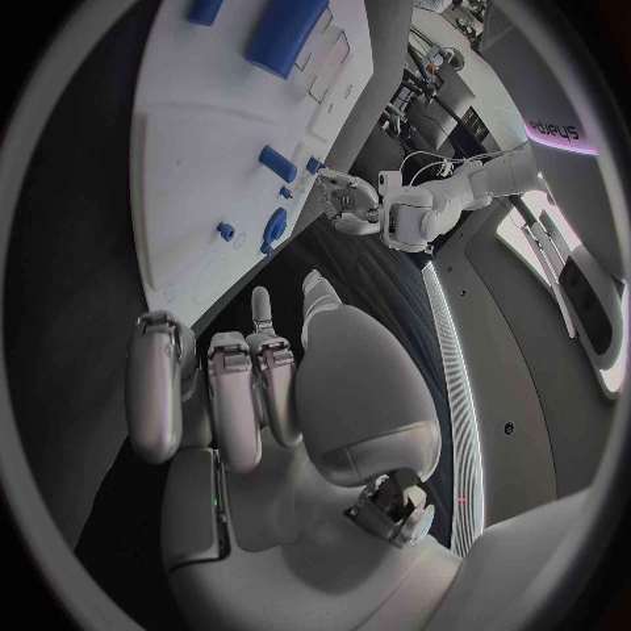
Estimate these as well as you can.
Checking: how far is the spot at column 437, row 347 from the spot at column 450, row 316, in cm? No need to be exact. ~42 centimeters
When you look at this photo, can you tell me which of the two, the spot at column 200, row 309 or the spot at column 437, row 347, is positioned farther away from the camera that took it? The spot at column 437, row 347
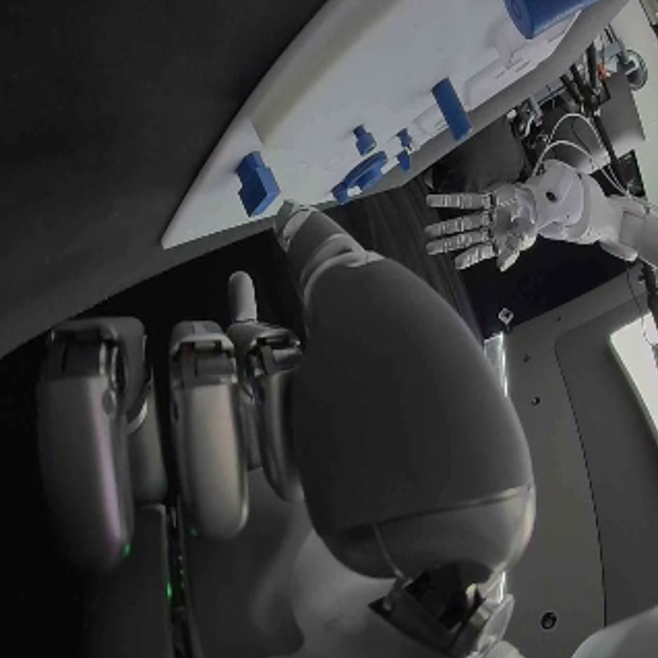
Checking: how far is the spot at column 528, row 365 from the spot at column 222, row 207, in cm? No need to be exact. ~284 centimeters
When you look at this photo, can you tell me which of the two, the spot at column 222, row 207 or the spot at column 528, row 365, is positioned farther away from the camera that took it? The spot at column 528, row 365
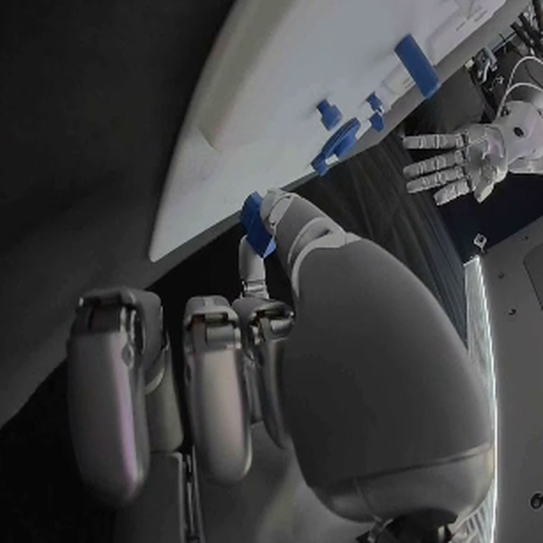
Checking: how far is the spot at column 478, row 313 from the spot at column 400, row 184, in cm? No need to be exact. ~133 centimeters
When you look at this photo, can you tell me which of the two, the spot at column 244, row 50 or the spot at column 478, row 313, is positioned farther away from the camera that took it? The spot at column 478, row 313
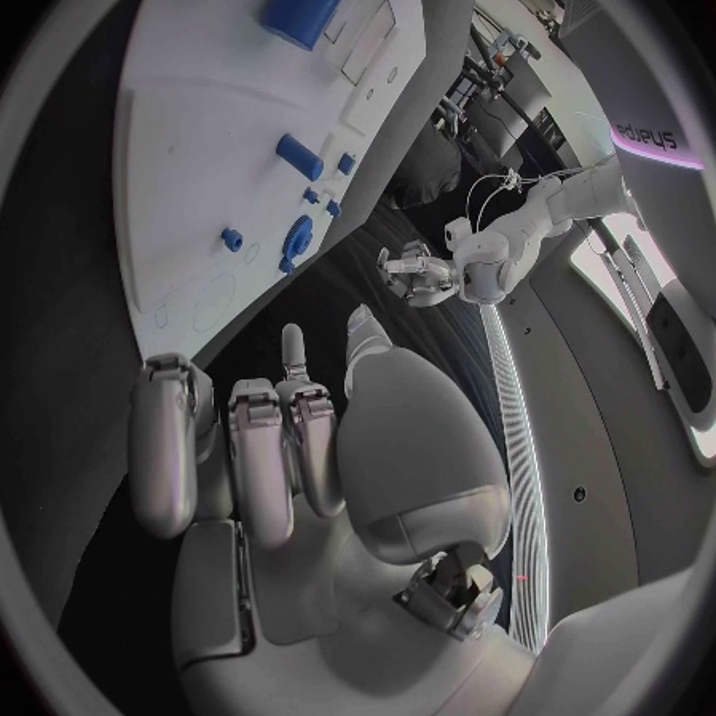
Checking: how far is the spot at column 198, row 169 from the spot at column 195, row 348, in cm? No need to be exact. ~17 centimeters
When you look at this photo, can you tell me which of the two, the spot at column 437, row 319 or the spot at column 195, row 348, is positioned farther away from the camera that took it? The spot at column 437, row 319
